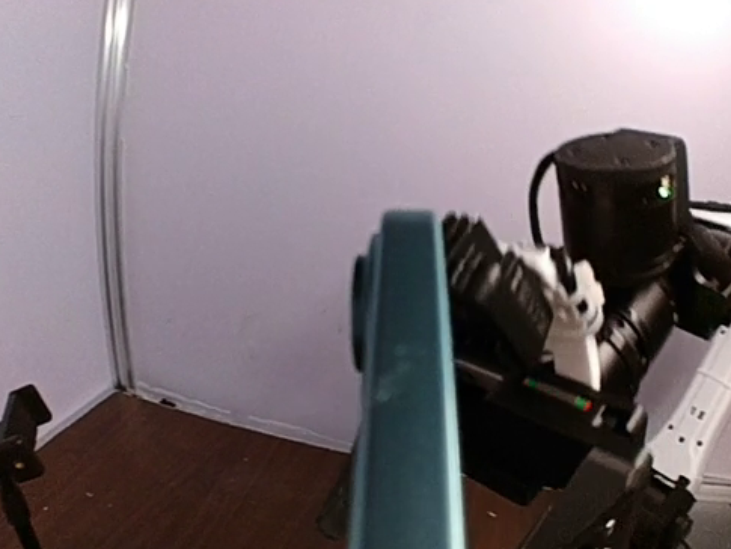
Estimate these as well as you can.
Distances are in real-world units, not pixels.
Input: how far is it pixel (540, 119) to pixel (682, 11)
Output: about 23.3 cm
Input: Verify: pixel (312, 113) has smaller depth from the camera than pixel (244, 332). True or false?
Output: true
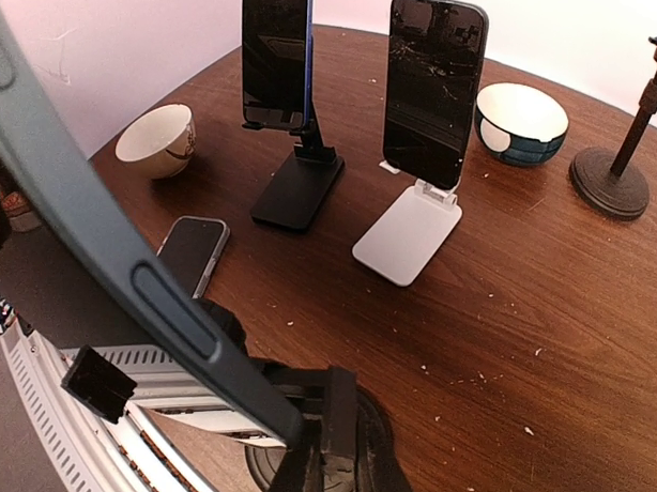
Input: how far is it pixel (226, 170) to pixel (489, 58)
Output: about 49.1 cm
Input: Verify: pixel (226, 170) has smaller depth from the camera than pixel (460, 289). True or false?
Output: false
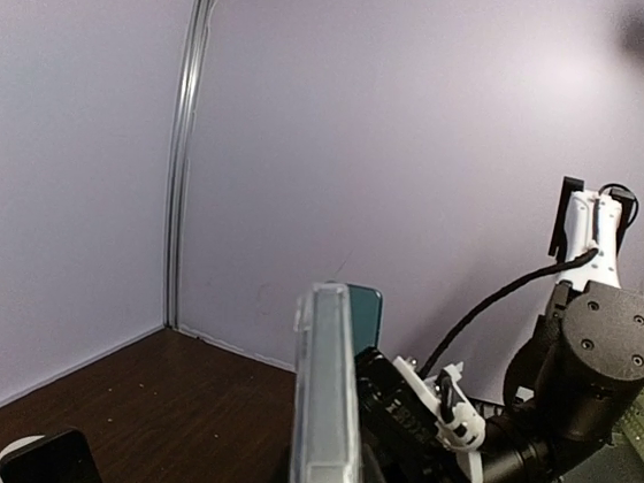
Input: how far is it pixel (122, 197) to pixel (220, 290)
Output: about 30.5 cm
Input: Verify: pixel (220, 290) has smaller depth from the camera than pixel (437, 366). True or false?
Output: false
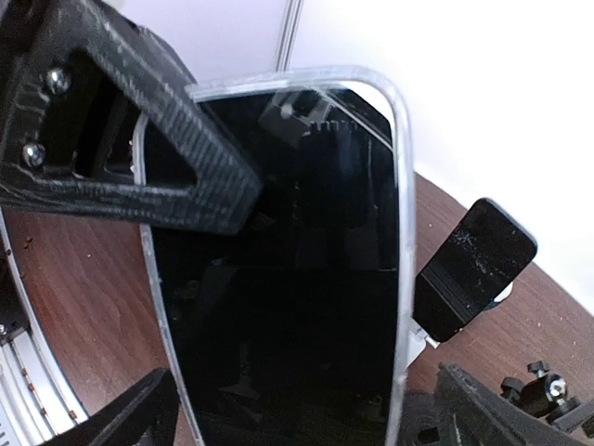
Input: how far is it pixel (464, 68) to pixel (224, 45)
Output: about 51.1 cm
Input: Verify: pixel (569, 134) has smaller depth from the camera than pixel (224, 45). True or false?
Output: true
